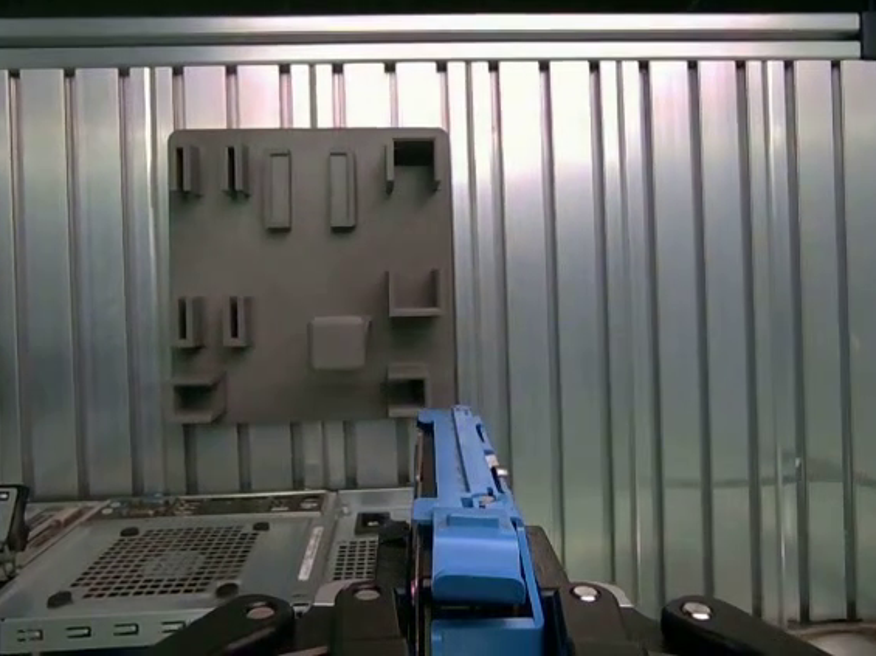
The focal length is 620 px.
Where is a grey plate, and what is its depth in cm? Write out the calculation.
Position in the image: (309, 276)
Opposite edges: (308, 129), (314, 421)
Apparent size = √((314 − 308)² + (421 − 129)²) = 292 px
Actual size ≈ 21.6 cm
Distance from the camera = focal length × actual size / apparent size = 620 × 21.6 / 292 = 45.9 cm
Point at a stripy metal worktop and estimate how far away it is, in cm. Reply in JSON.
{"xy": [675, 300], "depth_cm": 48.1}
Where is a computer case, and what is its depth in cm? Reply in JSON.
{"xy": [165, 562], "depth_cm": 33.8}
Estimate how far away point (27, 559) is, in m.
0.34
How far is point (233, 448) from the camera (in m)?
0.46
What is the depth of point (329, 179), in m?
0.45
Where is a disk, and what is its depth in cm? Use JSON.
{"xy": [462, 524], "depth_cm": 12.6}
